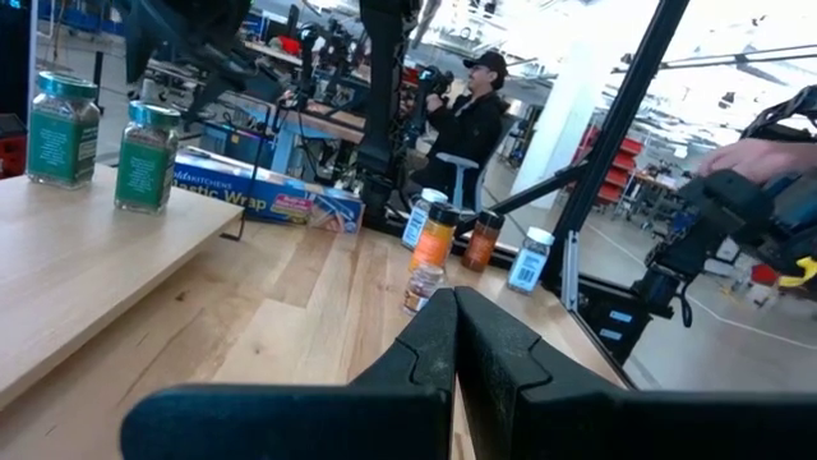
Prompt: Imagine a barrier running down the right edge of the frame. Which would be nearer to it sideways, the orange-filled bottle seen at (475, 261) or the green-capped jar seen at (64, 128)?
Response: the orange-filled bottle

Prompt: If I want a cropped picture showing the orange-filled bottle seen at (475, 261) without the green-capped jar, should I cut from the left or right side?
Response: left

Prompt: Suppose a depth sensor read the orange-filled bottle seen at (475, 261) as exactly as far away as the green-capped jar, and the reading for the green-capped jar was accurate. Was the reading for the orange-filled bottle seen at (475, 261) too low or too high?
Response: too low

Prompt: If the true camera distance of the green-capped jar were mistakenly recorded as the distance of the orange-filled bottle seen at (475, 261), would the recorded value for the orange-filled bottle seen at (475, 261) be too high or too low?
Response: too low

